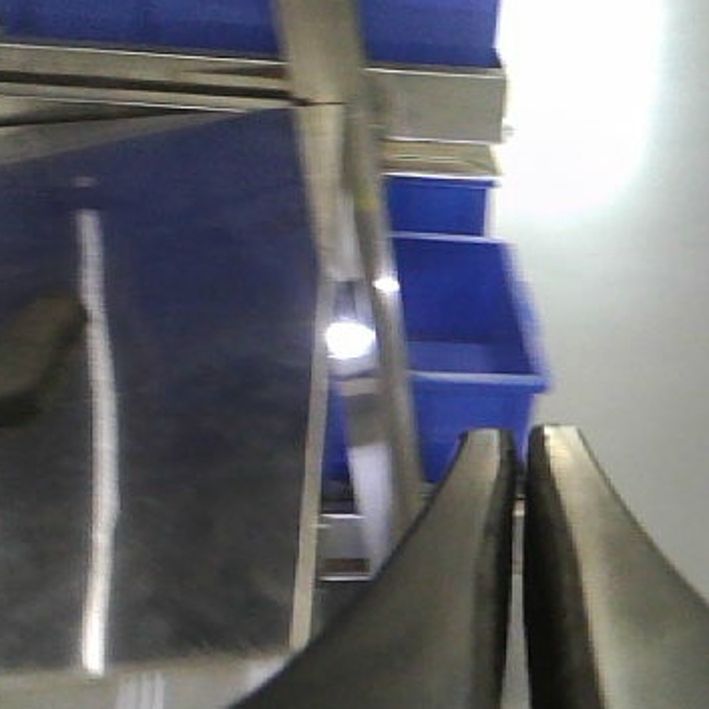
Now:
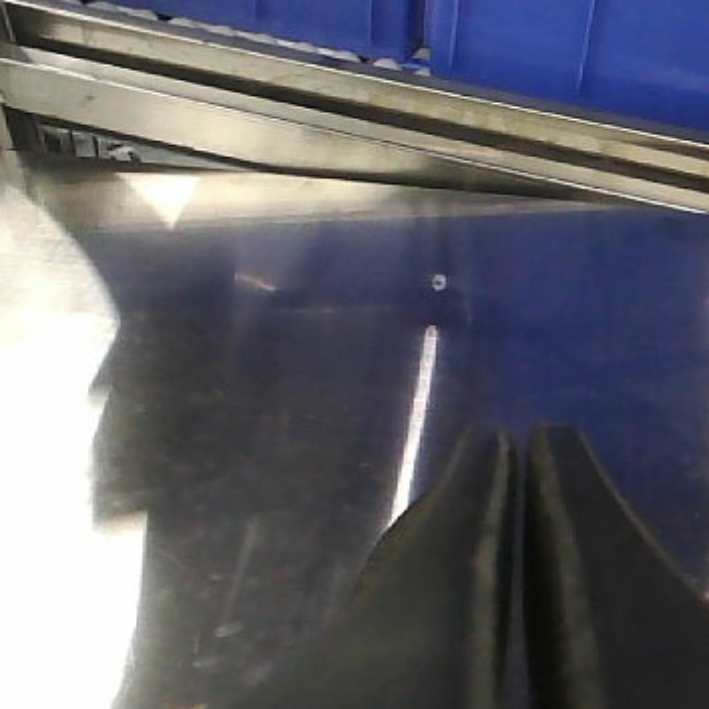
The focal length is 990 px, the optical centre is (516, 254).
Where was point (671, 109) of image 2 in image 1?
[221, 39]
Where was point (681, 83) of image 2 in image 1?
[224, 16]
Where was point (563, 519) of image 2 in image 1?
on the gripper
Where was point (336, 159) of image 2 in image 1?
out of view
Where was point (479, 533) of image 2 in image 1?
on the gripper
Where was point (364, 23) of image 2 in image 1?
out of view
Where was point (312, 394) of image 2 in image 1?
out of view
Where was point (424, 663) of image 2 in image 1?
on the gripper
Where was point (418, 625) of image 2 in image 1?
on the gripper
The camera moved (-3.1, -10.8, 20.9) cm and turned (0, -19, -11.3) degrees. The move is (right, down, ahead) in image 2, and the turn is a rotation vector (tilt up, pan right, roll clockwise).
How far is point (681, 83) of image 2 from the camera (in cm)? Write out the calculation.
In image 1: (224, 16)
Lens distortion: small
Corrected for the turn = (224, 16) rotated by (0, 19, 11.3) degrees = (608, 5)
Parallax in y = 5 - 83 = -78 px
Pixels from centre = 5 - 254 = -249 px
Depth = (focal length * move down - pixels from centre * move ahead) / parallax = (990 * (-10.8) - (-249) * 20.9) / (-78) = (-10692 - (-5204.1)) / (-78) = -5487.9 / (-78) = 70.4 cm
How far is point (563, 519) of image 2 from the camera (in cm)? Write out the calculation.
In image 1: it moves with the camera, so can't triangulate
Estimated depth: about 9.3 cm
